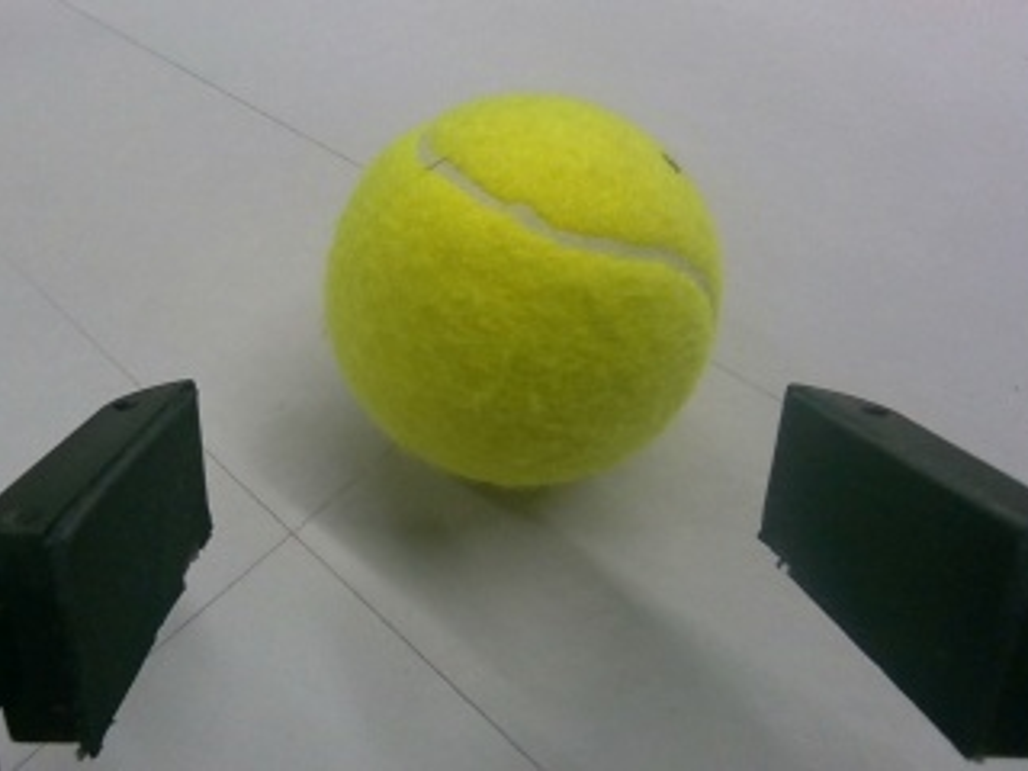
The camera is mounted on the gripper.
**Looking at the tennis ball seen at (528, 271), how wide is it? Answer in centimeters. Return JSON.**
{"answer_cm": 5.8}

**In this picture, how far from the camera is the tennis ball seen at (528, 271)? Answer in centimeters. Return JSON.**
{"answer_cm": 9.3}

